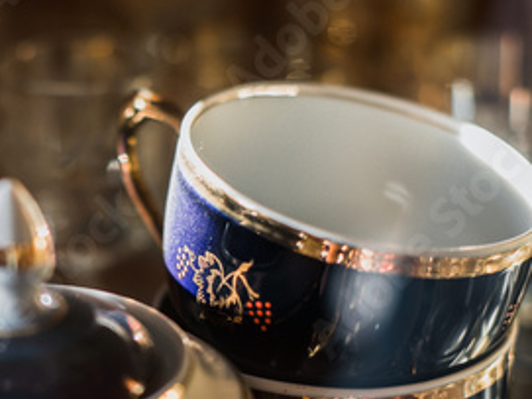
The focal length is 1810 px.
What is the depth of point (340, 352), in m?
0.460
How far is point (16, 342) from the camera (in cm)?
41.4
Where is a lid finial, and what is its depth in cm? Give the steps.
Position in the image: (12, 262)
Opposite edges: (8, 177), (12, 331)
Size in the image = sqrt((12 - 8)^2 + (331 - 177)^2) = 154 px
Actual size: about 3.5 cm
Depth = focal length * actual size / size in the image = 1810 * 3.5 / 154 = 41.1 cm
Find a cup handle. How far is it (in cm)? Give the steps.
Position in the image: (130, 152)
Opposite edges: (144, 89), (150, 234)
Size in the image = sqrt((150 - 144)^2 + (234 - 89)^2) = 145 px
Actual size: about 4.2 cm
Depth = focal length * actual size / size in the image = 1810 * 4.2 / 145 = 52.4 cm
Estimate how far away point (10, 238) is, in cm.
41.4
